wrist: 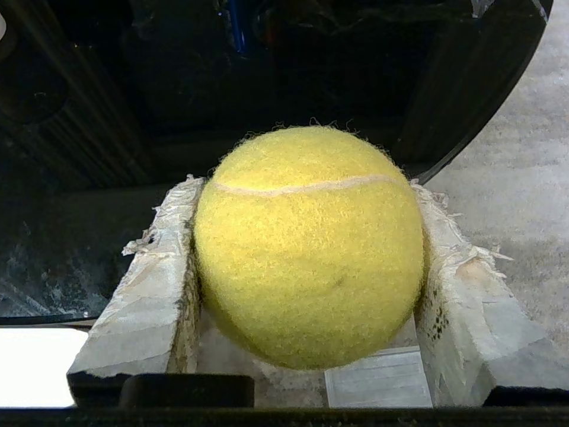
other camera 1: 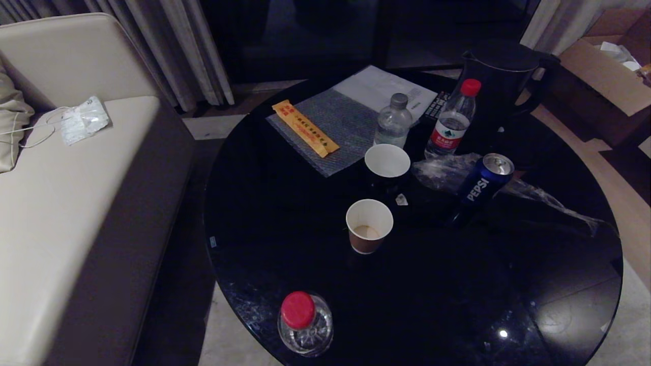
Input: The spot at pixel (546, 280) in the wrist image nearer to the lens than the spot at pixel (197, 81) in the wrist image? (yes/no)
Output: no
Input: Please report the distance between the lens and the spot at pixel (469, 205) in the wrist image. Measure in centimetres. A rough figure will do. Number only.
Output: 74
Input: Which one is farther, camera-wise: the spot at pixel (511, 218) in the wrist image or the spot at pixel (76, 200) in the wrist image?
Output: spot at pixel (511, 218) in the wrist image
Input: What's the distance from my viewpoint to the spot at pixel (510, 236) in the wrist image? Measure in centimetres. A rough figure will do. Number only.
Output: 71
